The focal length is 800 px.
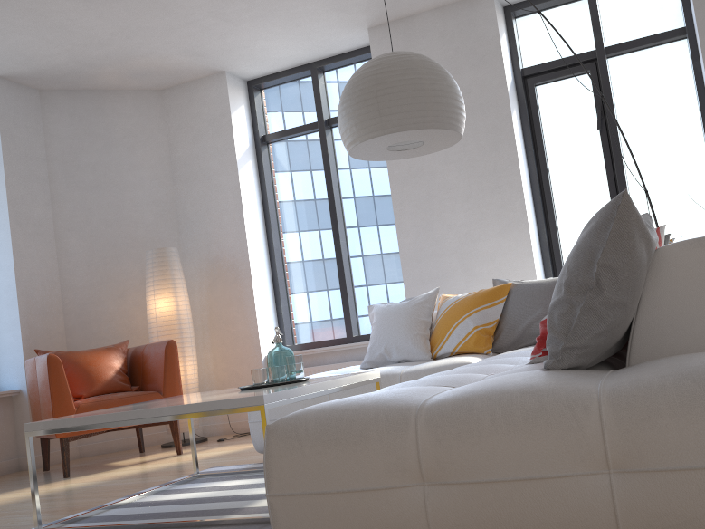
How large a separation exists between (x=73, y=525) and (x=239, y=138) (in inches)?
164

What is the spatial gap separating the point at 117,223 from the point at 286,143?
1.59 m

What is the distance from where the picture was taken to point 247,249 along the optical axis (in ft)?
21.8

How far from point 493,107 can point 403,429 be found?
4396 mm

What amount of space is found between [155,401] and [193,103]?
12.6ft

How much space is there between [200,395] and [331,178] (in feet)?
11.1

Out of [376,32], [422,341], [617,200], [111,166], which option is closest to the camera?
[617,200]

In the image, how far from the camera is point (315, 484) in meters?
1.90

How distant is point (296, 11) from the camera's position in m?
5.81

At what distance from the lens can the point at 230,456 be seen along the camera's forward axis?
497 centimetres

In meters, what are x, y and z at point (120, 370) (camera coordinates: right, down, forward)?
(-1.64, 0.75, 5.69)

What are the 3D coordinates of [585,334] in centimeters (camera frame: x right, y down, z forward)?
(59, 18, 200)

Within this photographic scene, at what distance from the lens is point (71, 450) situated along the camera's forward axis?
6.28 metres

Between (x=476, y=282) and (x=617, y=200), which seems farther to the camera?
(x=476, y=282)

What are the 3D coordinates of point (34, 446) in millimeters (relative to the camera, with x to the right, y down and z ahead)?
(-2356, 1347, 5979)

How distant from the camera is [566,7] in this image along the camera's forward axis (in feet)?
20.1

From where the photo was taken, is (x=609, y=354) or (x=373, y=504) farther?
(x=609, y=354)

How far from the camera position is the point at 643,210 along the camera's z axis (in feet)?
19.2

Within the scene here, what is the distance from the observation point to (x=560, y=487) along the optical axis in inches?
66.1

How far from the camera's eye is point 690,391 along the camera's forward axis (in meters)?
1.60

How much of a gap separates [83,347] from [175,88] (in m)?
2.32

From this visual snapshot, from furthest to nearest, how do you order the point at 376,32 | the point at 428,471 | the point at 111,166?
the point at 111,166, the point at 376,32, the point at 428,471

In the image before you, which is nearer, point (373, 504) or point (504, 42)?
point (373, 504)
